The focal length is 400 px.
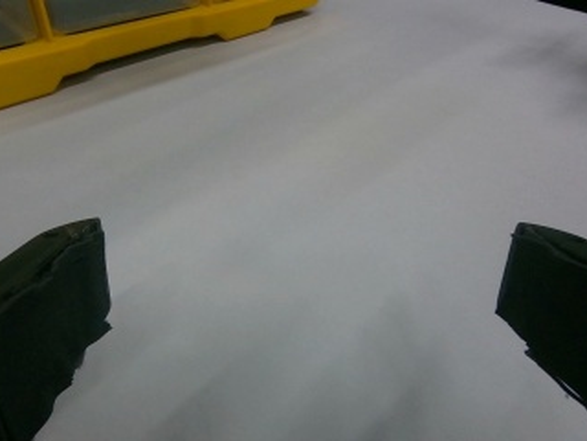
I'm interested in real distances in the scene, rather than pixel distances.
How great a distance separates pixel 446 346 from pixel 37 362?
0.130m

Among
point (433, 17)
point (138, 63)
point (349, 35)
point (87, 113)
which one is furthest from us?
point (433, 17)

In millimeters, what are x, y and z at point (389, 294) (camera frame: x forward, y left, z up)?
(159, -37, -29)

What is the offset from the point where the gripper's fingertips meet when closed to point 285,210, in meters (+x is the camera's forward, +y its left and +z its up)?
(0.071, 0.006, 0.012)

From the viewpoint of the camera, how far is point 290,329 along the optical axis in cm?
14.1

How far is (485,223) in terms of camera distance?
19.8cm

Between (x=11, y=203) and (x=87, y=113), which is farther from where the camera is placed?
(x=87, y=113)

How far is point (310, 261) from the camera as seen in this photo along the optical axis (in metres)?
0.165

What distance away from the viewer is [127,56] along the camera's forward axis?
0.901 ft

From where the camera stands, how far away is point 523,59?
36.7 cm

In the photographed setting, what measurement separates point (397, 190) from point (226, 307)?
4.36 inches

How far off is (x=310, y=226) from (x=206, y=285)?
0.181 ft

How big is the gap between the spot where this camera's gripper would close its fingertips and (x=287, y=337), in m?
0.042

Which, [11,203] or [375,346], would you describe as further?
[11,203]

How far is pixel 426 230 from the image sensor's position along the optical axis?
18.9 cm

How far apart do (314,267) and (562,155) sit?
190mm

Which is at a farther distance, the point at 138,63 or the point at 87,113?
the point at 138,63

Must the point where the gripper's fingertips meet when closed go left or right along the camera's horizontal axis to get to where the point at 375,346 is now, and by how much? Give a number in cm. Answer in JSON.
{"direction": "right", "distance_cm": 2.7}

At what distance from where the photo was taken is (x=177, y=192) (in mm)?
183

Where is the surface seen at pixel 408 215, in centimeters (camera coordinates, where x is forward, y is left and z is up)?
(19.4, -5.4, 0.2)

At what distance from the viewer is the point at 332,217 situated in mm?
186

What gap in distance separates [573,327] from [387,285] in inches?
3.47

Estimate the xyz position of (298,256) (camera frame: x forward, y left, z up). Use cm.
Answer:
(16.6, -0.2, -1.5)

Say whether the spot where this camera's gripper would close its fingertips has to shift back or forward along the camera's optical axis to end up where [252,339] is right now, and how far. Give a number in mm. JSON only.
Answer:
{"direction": "forward", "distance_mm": 22}

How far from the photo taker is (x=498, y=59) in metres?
0.360

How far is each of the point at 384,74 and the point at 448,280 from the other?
195 mm

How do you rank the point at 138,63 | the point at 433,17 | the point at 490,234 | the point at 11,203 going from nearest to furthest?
the point at 11,203, the point at 490,234, the point at 138,63, the point at 433,17
